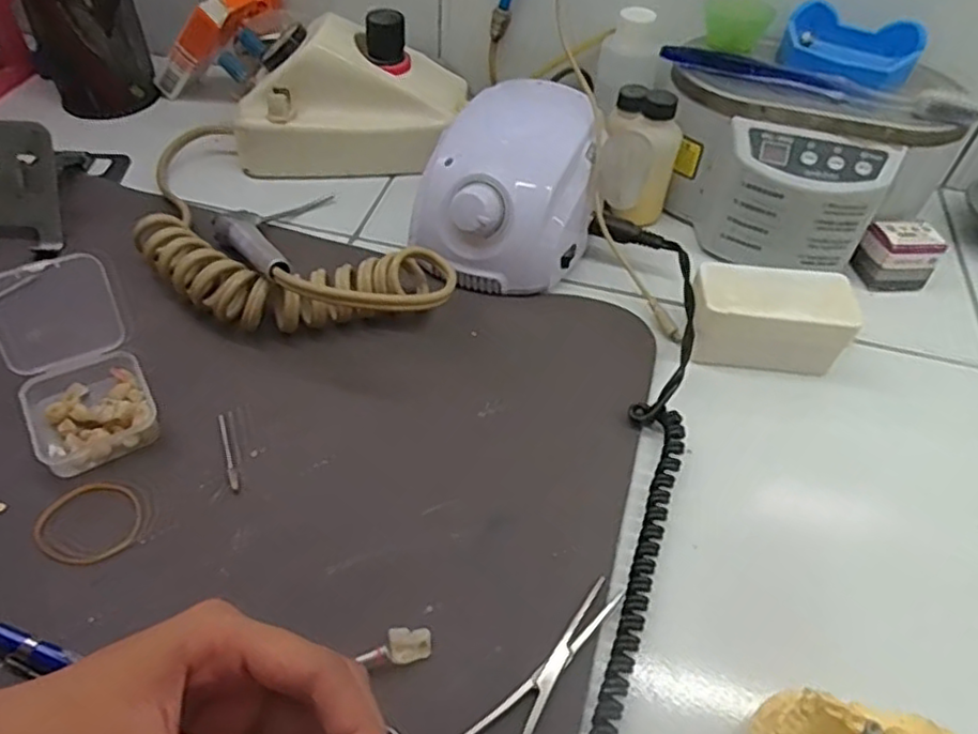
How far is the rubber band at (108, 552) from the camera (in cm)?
32.0
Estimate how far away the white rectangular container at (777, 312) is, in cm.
39.6
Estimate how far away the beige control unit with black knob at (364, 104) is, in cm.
51.0
